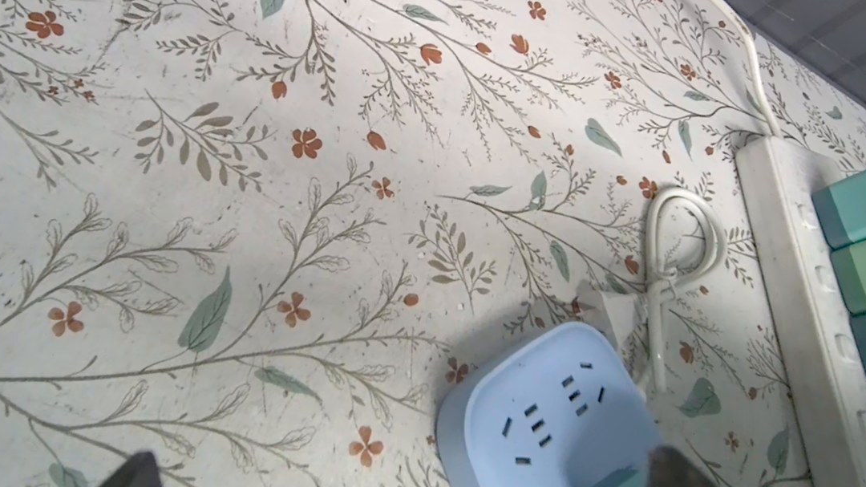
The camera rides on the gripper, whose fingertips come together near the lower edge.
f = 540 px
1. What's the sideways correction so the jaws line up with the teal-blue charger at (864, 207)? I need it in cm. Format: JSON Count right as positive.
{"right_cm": 30}
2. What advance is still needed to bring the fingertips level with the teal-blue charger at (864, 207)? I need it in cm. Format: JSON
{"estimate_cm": 24}
